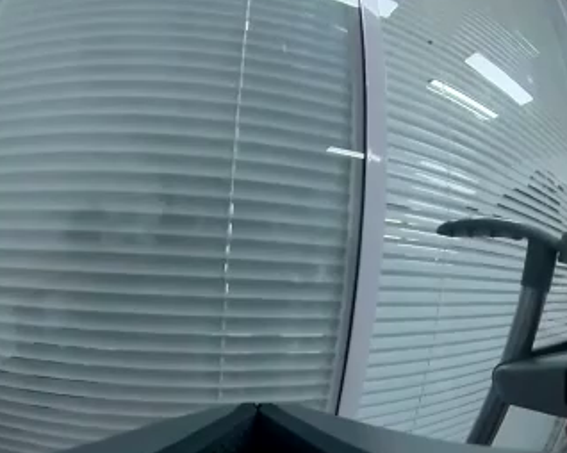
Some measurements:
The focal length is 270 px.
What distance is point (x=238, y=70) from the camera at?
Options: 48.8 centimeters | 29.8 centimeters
29.8 centimeters
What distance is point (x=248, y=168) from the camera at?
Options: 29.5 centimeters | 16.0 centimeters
29.5 centimeters
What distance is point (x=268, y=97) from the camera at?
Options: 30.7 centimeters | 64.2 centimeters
30.7 centimeters
